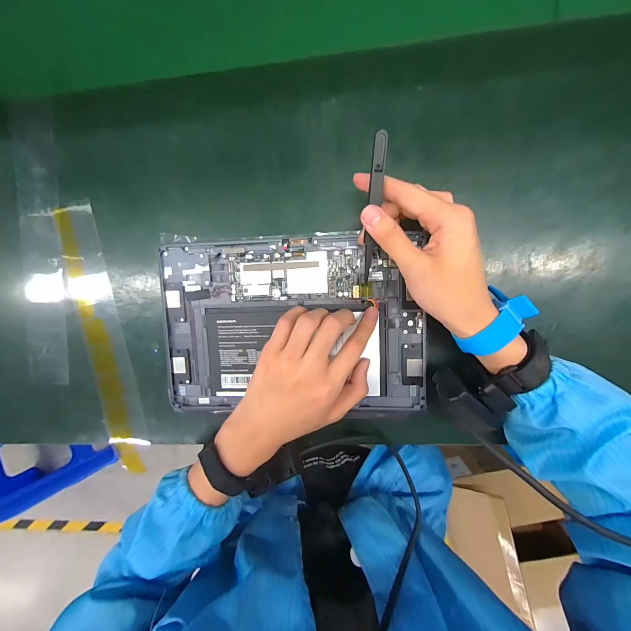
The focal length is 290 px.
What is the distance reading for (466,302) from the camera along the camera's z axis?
219mm

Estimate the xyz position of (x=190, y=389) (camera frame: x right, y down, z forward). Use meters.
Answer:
(-0.131, 0.078, 0.307)

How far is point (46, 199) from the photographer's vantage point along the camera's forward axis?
32.6 centimetres

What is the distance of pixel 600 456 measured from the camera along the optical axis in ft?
0.75

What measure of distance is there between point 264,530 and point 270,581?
71mm

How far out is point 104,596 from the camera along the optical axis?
0.860 ft

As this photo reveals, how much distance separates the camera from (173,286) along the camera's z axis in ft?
0.96

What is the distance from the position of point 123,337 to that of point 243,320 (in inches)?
6.01

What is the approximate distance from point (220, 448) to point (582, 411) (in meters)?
0.30

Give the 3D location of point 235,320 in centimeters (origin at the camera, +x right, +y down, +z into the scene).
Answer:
(-8.1, 0.5, 29.5)

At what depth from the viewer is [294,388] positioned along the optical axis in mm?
239

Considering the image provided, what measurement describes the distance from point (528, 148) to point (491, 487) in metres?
0.70

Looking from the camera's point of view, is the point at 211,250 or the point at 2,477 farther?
the point at 2,477

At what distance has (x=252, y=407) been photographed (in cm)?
26.0

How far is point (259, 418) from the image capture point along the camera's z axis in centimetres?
25.8

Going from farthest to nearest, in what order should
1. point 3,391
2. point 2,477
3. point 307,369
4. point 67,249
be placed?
point 2,477 → point 3,391 → point 67,249 → point 307,369

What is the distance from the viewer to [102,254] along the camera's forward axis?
32.8cm

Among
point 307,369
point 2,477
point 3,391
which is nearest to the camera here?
point 307,369

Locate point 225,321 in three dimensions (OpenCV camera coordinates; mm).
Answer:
(-90, 6, 296)

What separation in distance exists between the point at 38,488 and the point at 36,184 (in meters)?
1.09

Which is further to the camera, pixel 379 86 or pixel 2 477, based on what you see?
pixel 2 477

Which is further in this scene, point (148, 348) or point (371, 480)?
point (371, 480)

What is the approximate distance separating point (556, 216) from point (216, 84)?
1.151 ft
